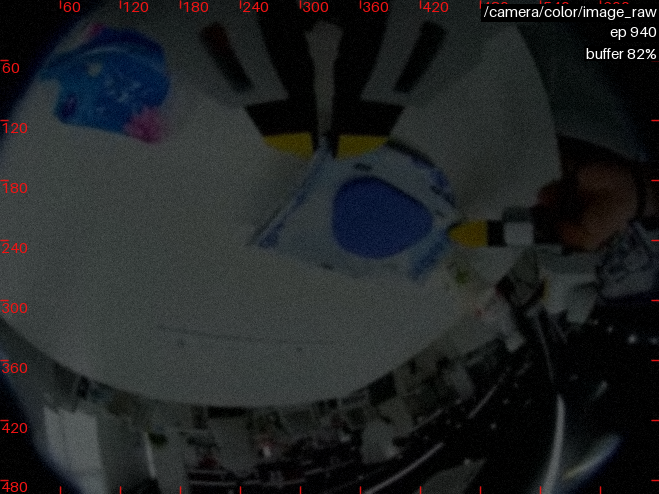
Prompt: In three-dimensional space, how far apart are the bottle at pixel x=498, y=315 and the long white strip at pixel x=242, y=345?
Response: About 397 millimetres

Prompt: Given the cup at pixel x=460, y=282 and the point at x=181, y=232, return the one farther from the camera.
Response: The cup at pixel x=460, y=282

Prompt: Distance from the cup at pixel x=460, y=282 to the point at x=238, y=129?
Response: About 296 millimetres

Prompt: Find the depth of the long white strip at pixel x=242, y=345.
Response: About 288 millimetres

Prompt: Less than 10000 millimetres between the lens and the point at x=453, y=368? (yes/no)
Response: Yes

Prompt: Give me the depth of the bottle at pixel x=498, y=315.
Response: About 249 millimetres

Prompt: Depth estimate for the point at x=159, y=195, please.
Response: About 123 millimetres

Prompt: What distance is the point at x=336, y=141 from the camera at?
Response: About 92 millimetres

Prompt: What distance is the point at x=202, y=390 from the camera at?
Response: About 417 millimetres

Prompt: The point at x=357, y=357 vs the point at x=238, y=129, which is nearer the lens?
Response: The point at x=238, y=129

